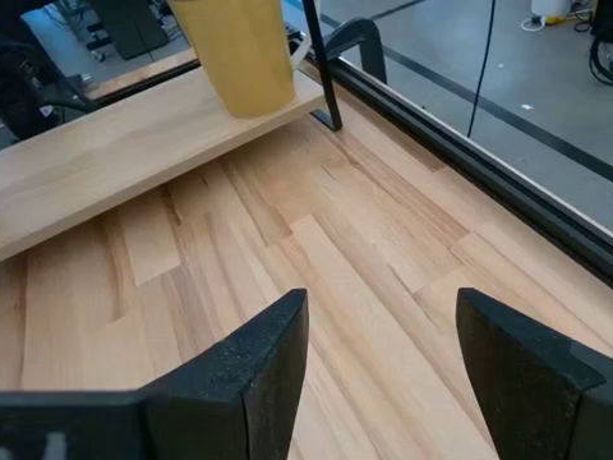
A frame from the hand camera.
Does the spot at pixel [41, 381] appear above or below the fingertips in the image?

below

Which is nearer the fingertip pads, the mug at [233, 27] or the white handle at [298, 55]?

the mug

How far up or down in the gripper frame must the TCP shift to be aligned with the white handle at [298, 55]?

up 7.6 cm

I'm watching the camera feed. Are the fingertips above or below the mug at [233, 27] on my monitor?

below

